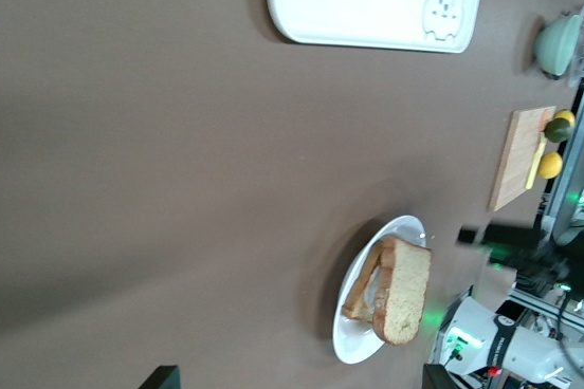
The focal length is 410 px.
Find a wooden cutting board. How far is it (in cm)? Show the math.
Position in the image: (528, 123)
Endpoints: (500, 207), (535, 109)
Size in pixels = √((535 − 500)² + (207 − 109)²) = 104 px
Actual size ≈ 24.7 cm
Distance = focal length × actual size ÷ size in pixels = 410 × 24.7 ÷ 104 = 97.4 cm
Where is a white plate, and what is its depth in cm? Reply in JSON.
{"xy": [357, 340], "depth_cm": 58.4}
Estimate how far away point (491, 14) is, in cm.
63.9
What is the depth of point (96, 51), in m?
0.235
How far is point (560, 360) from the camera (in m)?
0.898
